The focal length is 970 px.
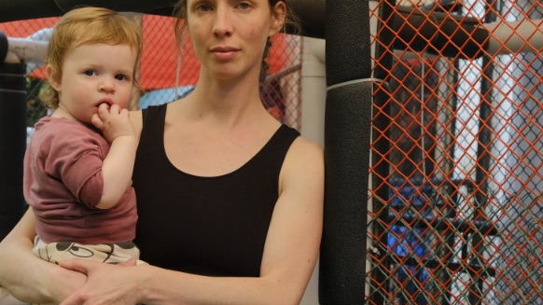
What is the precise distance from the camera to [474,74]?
6.30 metres

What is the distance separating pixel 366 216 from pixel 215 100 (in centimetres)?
41

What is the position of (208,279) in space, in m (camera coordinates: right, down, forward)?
(-0.12, 0.24, 1.84)

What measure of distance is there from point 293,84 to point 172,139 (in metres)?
3.50

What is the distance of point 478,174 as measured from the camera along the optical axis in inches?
218

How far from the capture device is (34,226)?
7.14ft

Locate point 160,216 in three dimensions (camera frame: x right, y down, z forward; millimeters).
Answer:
(-224, 130, 1947)

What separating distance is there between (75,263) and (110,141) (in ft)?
0.91

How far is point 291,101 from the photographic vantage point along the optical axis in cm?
549

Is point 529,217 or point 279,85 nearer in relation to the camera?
point 529,217

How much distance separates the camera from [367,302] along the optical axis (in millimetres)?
2220

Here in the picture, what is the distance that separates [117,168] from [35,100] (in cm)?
621

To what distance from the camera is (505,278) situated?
167 inches

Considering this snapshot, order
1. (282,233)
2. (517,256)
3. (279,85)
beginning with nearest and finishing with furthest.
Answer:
1. (282,233)
2. (517,256)
3. (279,85)

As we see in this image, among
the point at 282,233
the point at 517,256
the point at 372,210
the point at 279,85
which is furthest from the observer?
the point at 279,85

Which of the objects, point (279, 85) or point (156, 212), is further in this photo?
point (279, 85)

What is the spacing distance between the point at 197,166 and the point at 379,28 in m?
0.55

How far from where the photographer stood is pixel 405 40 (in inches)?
100

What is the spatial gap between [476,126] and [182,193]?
4444 mm

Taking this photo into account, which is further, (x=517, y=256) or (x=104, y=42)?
(x=517, y=256)

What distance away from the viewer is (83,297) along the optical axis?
1.84 meters

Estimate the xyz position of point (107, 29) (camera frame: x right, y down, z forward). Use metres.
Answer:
(-0.35, -0.26, 2.10)

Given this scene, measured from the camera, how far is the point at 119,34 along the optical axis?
2121mm
